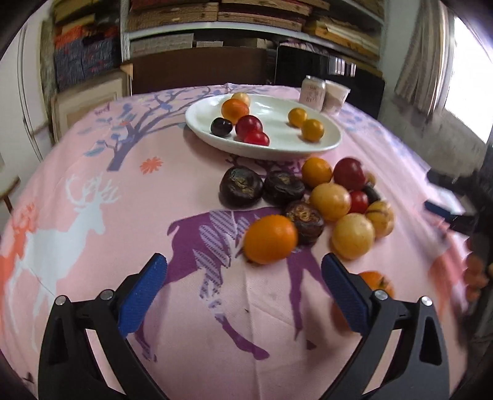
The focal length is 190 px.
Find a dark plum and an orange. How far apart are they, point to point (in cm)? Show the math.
Dark plum: at (221, 127), depth ≈ 25.4 cm
Orange: at (235, 110), depth ≈ 27.6 cm
Difference across the image ≈ 4.3 cm
Depth difference = 27.6 - 25.4 = 2.2 cm
Total distance = √(difference across the image² + depth difference²) = √(4.3² + 2.2²) = 4.8 cm
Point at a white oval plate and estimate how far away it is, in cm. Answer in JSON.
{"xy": [308, 151], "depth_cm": 20.2}
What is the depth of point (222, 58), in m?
0.878
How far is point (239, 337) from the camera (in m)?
0.106
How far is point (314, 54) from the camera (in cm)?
84.5
